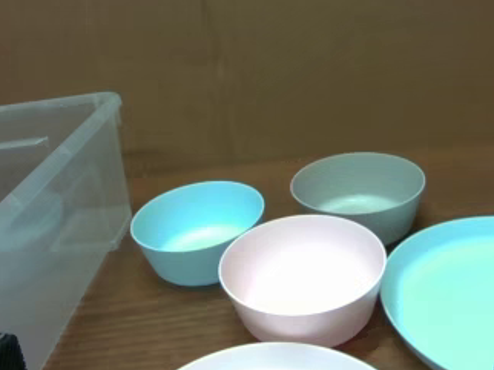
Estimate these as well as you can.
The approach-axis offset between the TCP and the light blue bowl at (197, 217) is 36.8cm.
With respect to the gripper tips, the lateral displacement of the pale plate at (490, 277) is 17.9cm right.
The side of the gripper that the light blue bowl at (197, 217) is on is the left.
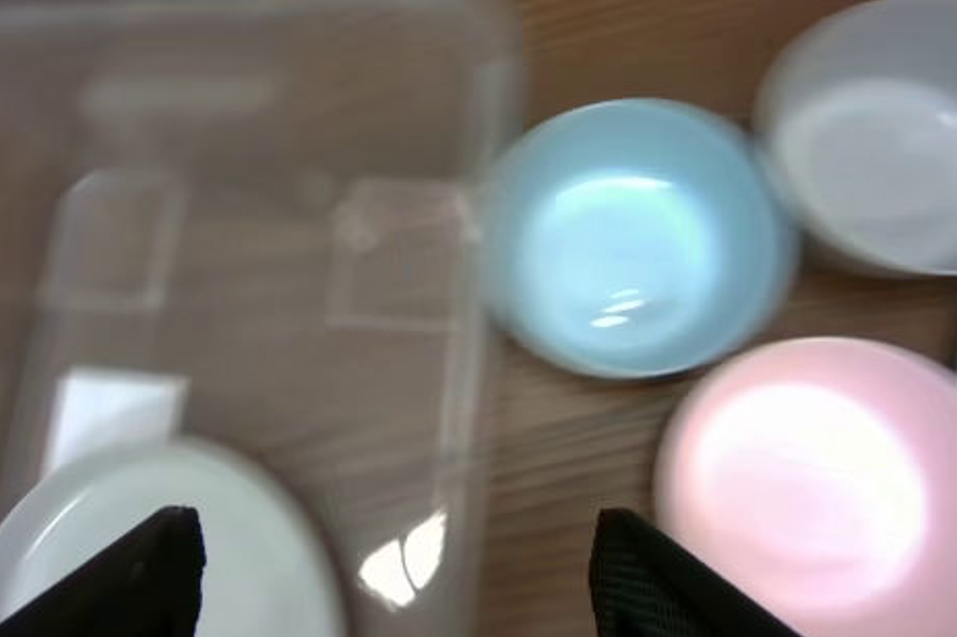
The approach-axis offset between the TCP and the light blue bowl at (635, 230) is 23.5cm.
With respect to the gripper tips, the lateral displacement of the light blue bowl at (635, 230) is 11.8cm right.
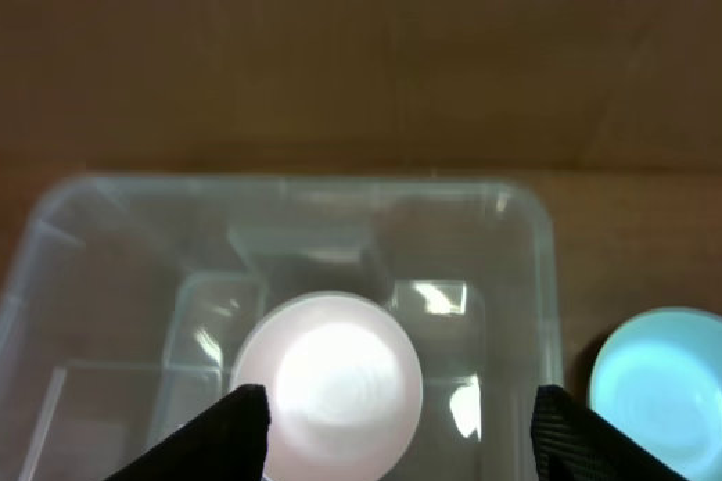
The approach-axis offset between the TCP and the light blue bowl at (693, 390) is 17.1cm.
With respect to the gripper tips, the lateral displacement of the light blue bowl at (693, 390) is 20.9cm right.
